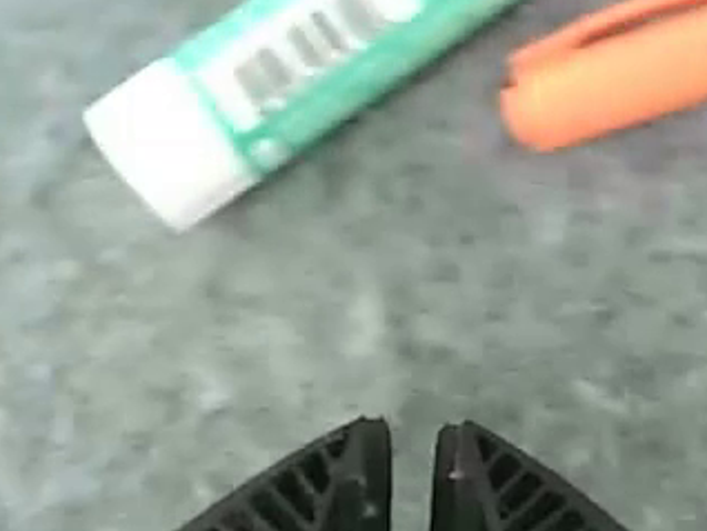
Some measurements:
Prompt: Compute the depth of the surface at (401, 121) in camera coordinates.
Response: about 14.3cm

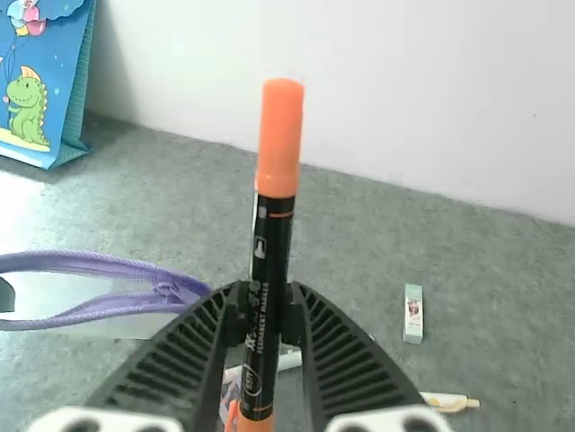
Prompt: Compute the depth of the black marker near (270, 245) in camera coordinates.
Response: about 11.7cm

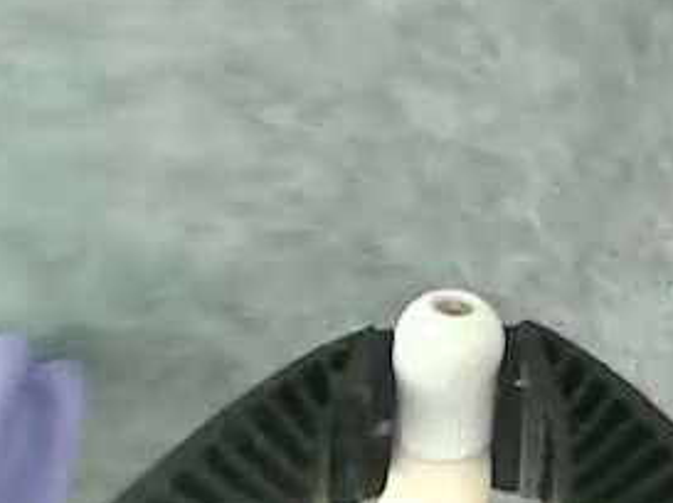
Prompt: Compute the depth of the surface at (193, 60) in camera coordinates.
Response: about 22.7cm

